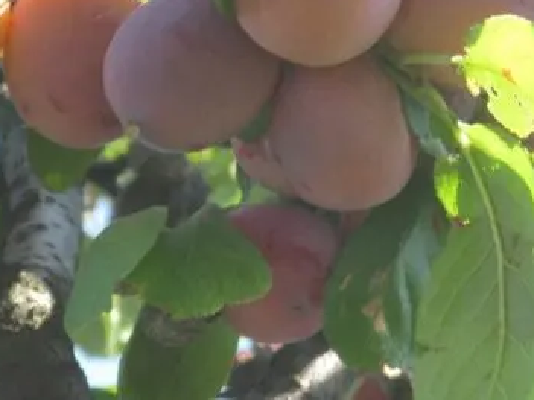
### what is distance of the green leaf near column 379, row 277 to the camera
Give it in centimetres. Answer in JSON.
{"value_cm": 59.3}

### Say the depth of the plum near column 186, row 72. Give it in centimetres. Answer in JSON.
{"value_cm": 55.8}

